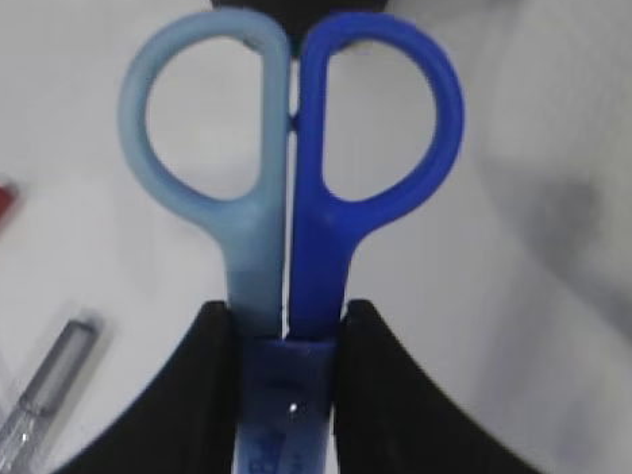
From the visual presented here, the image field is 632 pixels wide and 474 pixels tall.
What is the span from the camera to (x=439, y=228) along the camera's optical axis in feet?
0.841

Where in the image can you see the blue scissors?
(293,154)

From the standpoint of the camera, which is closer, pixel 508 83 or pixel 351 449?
pixel 351 449

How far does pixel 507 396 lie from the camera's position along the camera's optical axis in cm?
24.7

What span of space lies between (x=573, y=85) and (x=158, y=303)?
0.182m

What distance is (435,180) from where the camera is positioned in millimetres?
106

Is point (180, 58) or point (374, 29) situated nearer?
point (374, 29)

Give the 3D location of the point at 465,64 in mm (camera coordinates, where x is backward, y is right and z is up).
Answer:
(-265, 60, 69)

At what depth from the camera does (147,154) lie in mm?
105

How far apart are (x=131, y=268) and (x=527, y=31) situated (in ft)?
0.602

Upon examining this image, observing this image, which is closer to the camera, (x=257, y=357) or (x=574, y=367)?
(x=257, y=357)

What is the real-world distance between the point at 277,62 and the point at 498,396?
18.5 cm

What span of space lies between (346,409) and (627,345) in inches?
6.98

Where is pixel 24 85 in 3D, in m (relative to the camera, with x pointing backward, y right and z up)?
(-0.272, -0.123, 0.064)

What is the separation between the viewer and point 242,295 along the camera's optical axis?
0.112m

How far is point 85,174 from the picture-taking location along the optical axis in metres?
0.265

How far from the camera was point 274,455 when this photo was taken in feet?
0.409

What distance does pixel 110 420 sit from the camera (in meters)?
0.251
